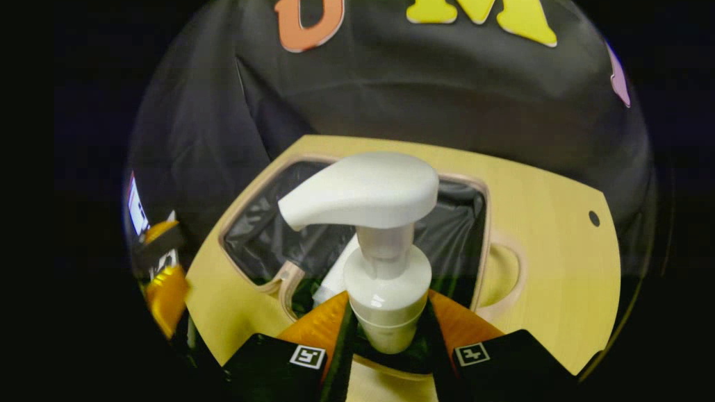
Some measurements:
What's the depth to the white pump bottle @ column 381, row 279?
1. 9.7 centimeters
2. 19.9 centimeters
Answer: 1. 9.7 centimeters
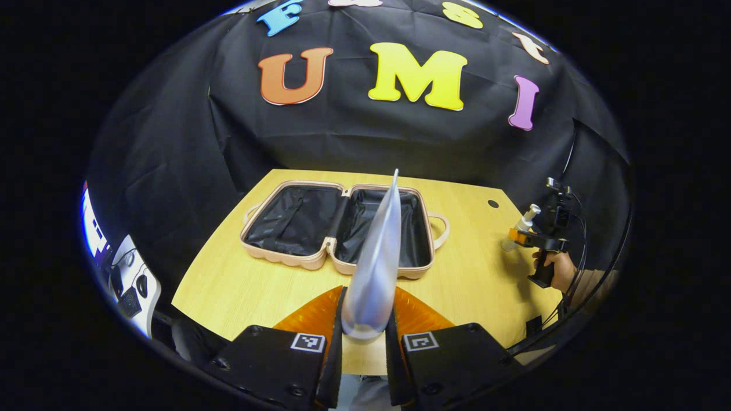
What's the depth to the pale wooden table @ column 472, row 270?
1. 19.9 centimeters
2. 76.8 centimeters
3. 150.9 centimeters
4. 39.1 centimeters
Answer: 4. 39.1 centimeters
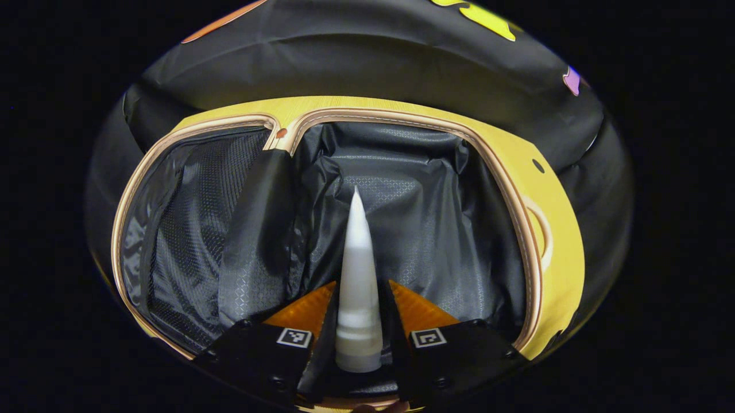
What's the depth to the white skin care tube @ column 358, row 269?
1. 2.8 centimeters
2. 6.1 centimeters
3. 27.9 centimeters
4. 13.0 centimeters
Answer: 4. 13.0 centimeters
